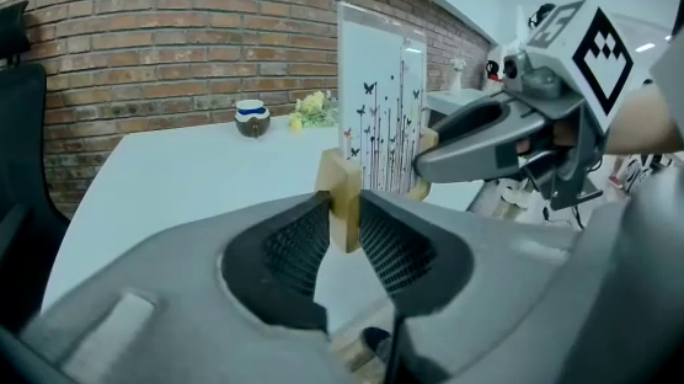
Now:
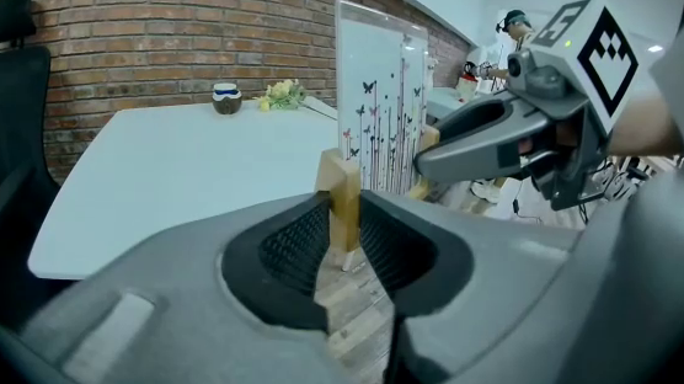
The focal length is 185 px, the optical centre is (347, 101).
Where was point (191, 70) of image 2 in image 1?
[207, 85]
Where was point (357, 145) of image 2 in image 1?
moved
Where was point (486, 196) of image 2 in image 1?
[516, 201]
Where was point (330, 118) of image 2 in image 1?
hidden
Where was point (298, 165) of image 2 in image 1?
hidden
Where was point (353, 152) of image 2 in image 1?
moved
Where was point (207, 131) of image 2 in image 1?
[234, 162]
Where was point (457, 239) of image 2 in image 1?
on the gripper
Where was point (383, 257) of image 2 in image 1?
on the gripper
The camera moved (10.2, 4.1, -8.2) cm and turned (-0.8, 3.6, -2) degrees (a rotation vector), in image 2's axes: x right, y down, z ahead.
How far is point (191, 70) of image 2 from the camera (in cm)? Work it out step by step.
Same point in image 1: (207, 85)
Lens distortion: too large to triangulate
Estimated depth: about 62.3 cm
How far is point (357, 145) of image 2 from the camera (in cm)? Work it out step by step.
Same point in image 1: it moved, so can't triangulate
Estimated depth: about 11.6 cm
